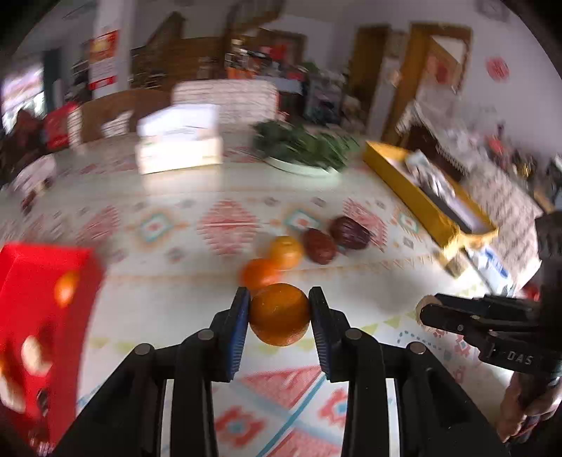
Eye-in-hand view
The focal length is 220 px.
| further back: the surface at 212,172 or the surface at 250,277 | The surface at 212,172 |
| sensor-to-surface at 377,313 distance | 18.6 cm |
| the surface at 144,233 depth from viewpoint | 21.8 cm |
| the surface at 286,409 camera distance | 11.9 cm |
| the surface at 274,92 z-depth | 73.0 cm |
